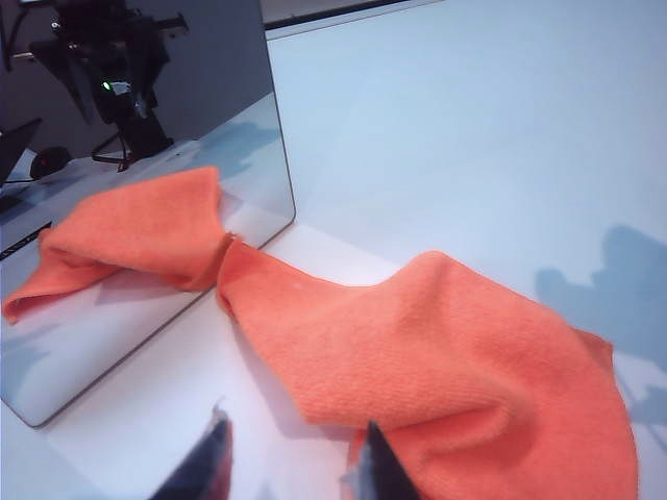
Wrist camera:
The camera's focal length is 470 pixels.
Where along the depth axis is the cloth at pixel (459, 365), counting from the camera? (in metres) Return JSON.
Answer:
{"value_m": 0.242}
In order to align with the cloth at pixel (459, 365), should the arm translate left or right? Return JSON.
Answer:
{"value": "right"}
